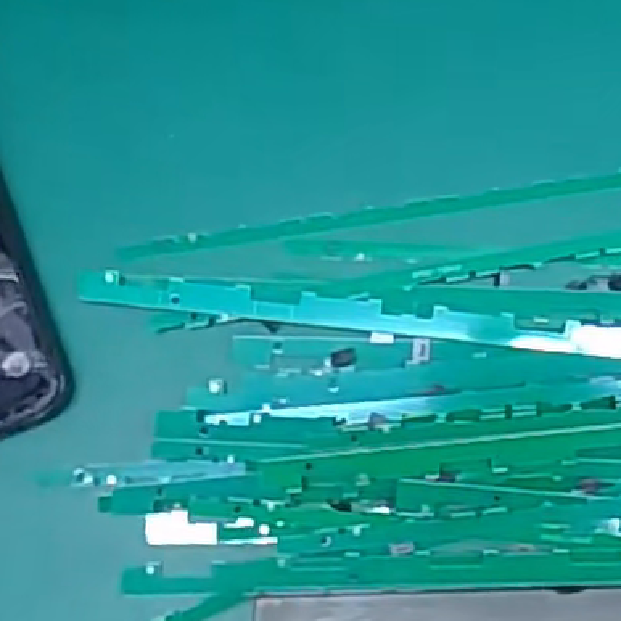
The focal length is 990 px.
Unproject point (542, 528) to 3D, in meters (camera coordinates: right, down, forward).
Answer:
(0.058, 0.054, 0.239)

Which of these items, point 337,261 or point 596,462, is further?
point 337,261

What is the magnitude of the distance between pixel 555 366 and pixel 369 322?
4.9 centimetres

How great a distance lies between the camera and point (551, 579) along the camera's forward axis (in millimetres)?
234

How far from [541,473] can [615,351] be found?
0.037 m

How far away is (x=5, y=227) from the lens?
272 mm

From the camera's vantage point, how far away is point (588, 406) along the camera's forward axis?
24.2 centimetres

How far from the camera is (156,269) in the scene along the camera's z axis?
268 mm

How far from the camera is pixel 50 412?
264 millimetres

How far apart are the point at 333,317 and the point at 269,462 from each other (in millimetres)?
40

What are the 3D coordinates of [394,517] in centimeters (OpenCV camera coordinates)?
(2.1, 5.1, 24.5)

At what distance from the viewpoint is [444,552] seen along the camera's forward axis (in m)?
0.242

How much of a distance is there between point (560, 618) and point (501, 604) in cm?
1.5

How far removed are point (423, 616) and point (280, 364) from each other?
73mm

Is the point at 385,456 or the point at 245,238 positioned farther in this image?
the point at 245,238

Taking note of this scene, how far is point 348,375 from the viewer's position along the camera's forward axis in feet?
0.842

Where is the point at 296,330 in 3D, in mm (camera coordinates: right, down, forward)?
(-3, 5, 264)

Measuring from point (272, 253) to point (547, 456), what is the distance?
0.089m

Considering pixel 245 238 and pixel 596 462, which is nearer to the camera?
pixel 596 462

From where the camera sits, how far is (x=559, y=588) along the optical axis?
232 mm

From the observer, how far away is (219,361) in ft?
0.863
